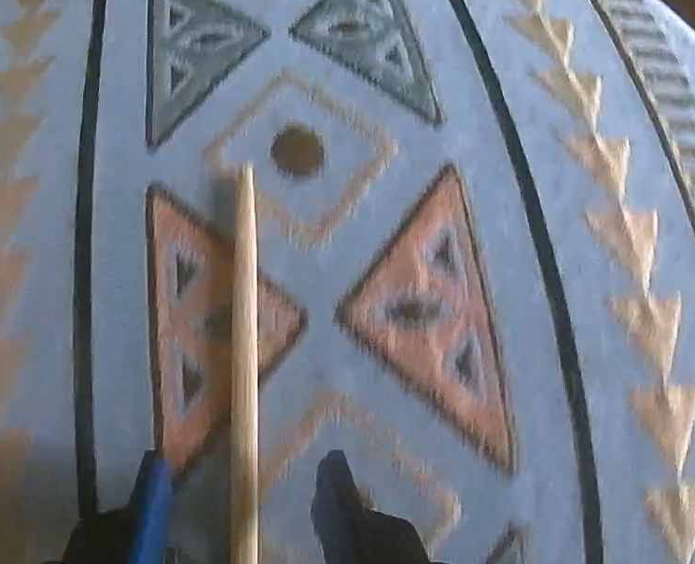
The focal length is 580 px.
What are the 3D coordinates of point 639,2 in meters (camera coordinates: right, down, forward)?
(0.127, -0.118, 0.199)

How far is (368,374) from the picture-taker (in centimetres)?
14.4

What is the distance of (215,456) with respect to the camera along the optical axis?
0.444ft

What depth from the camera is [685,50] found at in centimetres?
19.1

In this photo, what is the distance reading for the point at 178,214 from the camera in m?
0.16

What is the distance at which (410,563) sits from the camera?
0.09 meters

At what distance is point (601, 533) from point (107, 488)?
0.13 m

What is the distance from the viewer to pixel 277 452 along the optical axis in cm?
13.6

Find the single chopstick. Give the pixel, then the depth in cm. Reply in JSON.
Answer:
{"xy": [244, 438], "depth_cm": 13.5}

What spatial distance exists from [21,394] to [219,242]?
0.07 metres

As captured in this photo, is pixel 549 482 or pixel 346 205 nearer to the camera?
pixel 549 482

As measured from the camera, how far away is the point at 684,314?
153 millimetres

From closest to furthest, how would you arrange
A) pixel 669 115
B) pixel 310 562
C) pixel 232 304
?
pixel 310 562 < pixel 232 304 < pixel 669 115

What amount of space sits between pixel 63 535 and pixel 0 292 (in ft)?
0.24

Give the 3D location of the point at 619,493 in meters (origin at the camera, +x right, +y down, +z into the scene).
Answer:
(0.076, 0.054, 0.135)

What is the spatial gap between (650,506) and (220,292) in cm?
13.3

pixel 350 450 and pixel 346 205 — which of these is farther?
pixel 346 205

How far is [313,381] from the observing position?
143 millimetres
